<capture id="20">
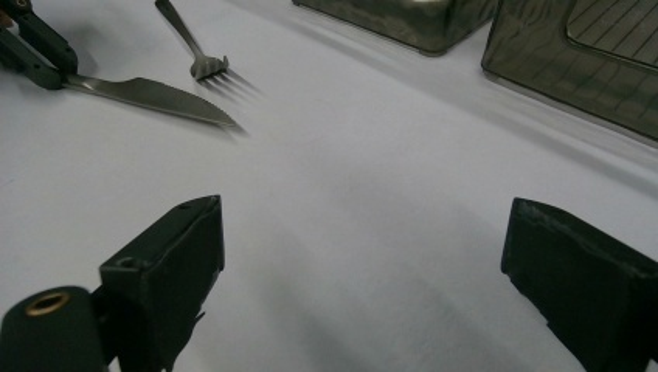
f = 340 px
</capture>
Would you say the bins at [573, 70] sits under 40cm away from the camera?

Yes

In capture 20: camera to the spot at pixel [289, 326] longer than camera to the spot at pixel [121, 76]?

No

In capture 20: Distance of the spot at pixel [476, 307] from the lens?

11.7cm

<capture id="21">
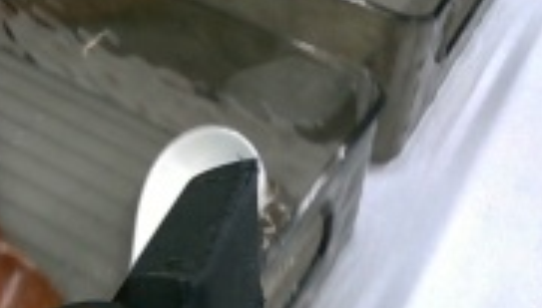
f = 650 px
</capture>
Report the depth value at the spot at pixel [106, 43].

25.5cm

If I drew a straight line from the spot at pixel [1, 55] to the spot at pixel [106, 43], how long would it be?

7.1cm

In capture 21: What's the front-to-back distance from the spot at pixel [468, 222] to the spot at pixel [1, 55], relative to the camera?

5.1cm

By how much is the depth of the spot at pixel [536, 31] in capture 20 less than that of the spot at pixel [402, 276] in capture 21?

7.5cm

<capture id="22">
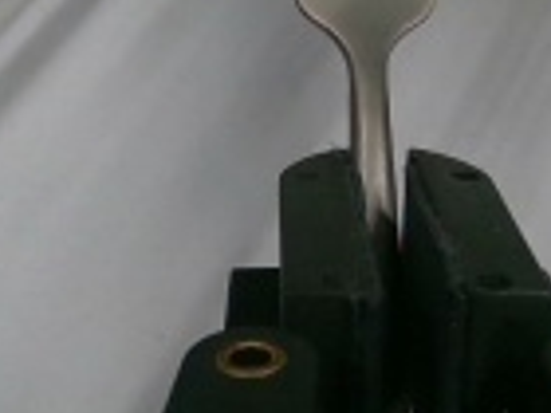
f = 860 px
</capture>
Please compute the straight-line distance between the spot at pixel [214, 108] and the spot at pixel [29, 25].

5.4cm

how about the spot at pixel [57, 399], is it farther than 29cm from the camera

No

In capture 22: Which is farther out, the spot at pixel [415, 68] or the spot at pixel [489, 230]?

The spot at pixel [415, 68]

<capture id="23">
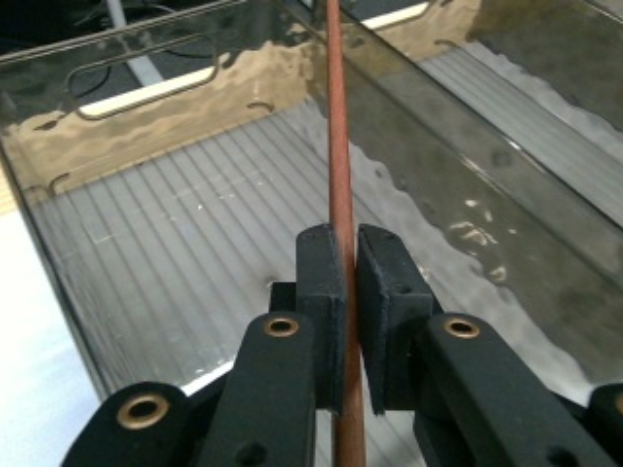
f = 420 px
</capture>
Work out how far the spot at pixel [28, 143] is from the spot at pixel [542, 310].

25.9cm

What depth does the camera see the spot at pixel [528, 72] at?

32.1cm

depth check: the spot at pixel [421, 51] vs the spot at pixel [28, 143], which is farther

The spot at pixel [421, 51]

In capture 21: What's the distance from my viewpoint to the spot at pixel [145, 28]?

23.5cm

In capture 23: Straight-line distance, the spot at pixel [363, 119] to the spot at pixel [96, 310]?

15.7cm

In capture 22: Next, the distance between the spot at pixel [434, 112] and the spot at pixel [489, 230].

10.3cm

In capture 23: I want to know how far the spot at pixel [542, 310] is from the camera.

17.3cm

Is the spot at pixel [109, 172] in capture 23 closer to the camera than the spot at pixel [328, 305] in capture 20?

No

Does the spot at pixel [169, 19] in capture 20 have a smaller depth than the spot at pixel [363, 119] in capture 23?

No

